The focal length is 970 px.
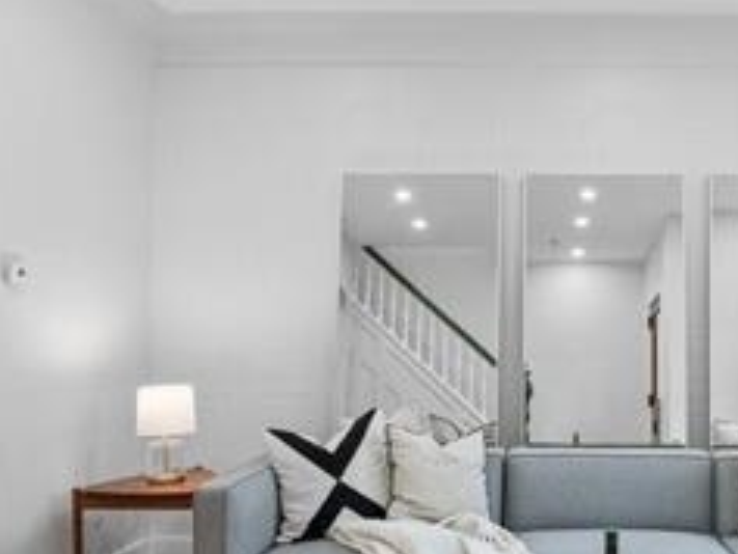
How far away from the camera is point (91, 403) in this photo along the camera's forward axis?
4469 millimetres

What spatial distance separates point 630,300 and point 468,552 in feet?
5.46

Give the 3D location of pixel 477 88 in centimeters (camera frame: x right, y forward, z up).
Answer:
(54, 469, 90)

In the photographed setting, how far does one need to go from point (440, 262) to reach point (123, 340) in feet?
4.90

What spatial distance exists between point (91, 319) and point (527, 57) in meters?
2.29

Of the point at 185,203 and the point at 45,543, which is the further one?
the point at 185,203

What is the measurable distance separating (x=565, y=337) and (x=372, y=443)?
1.12 m

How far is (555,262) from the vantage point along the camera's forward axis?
14.8 ft

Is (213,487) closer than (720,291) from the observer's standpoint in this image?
Yes

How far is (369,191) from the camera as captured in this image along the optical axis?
4.72 meters

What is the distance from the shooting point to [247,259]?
194 inches

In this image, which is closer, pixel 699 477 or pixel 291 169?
pixel 699 477

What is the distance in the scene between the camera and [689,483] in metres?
3.88

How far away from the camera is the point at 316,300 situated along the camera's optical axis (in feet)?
15.9

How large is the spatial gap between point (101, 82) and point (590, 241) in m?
2.27

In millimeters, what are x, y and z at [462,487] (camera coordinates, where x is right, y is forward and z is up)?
(377, 3789, -833)

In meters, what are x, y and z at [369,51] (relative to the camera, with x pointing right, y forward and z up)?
(0.03, 4.79, 1.07)

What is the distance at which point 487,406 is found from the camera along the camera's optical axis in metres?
4.49

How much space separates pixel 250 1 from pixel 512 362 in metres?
2.00

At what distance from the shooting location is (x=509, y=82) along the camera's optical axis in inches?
184

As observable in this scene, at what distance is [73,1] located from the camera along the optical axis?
4.36 metres
